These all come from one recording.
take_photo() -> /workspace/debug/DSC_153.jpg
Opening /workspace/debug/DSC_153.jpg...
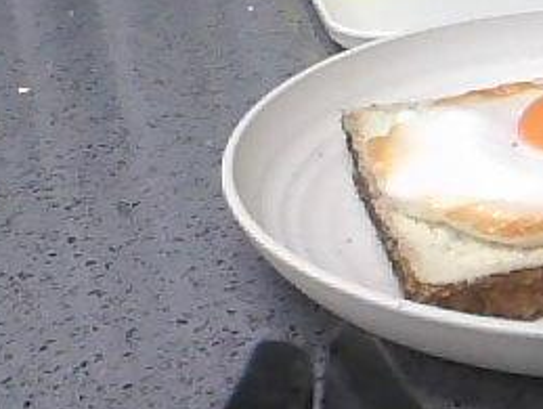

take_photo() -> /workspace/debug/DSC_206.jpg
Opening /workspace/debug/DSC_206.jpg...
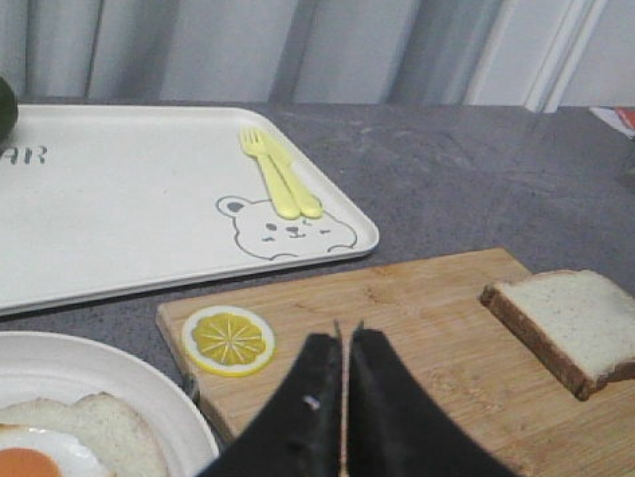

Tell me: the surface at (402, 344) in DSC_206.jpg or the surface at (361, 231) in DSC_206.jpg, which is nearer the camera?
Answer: the surface at (402, 344) in DSC_206.jpg
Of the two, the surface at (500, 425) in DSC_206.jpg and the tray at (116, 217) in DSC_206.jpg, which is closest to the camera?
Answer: the surface at (500, 425) in DSC_206.jpg
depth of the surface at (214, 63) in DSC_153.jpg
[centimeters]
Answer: 43.9 centimetres
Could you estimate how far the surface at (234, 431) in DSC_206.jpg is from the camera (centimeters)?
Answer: 35.9 centimetres
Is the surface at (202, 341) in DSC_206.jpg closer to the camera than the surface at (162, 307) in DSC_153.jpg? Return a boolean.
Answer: false
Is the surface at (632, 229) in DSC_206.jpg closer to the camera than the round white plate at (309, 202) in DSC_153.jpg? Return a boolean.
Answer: false
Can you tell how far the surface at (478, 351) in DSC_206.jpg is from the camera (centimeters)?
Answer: 46.7 centimetres
